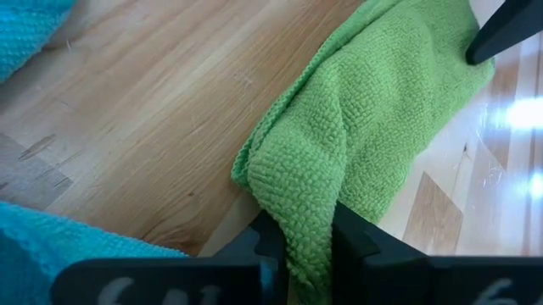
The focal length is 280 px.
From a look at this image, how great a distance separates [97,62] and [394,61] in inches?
4.71

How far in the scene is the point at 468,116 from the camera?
198 mm

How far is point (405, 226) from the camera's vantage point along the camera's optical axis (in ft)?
0.462

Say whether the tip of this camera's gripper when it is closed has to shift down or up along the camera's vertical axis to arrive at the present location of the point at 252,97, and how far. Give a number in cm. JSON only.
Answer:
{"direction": "up", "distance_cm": 4.3}

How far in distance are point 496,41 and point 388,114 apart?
0.072 m

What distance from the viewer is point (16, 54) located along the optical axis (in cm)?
7.3

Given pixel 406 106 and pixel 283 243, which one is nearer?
pixel 283 243

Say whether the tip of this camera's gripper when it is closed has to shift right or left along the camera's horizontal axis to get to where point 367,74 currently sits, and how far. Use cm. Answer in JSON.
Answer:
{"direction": "right", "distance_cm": 2.9}

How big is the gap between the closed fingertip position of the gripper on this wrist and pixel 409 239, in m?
0.072

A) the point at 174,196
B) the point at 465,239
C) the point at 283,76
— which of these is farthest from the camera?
the point at 465,239

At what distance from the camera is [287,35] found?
0.127 meters

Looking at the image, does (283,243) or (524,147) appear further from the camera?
(524,147)

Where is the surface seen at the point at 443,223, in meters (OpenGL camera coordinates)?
(0.098, -0.039, -0.157)

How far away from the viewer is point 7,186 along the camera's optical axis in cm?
7.0

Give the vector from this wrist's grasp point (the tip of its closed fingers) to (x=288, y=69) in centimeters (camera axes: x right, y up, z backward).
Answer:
(-0.4, 5.8, -1.4)

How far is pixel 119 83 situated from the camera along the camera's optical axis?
3.47 inches

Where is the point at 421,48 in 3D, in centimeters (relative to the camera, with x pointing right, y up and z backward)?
(7.2, 5.2, -13.3)

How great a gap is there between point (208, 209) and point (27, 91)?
2.44 inches

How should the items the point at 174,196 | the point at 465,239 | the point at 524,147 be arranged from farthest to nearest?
1. the point at 524,147
2. the point at 465,239
3. the point at 174,196

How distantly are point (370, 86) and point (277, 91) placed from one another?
3.9 cm

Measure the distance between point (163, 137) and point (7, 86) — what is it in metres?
0.042

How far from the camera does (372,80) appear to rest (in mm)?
115

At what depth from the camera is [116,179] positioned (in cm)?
8.3

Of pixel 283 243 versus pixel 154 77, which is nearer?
pixel 283 243

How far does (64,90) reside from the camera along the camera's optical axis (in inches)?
3.17

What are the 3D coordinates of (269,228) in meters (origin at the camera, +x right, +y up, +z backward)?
(-0.001, -0.019, -0.073)

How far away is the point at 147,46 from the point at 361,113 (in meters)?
0.084
